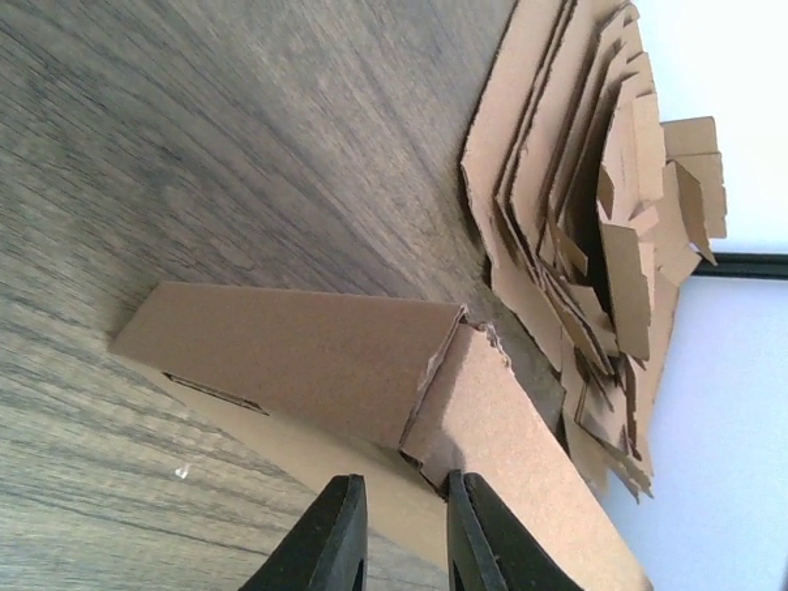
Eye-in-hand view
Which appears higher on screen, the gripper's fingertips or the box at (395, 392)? The box at (395, 392)
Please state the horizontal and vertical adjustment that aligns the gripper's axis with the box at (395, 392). Left 0.2 cm, up 2.1 cm
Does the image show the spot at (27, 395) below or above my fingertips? Above
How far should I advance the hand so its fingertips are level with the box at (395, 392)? 0.6 cm
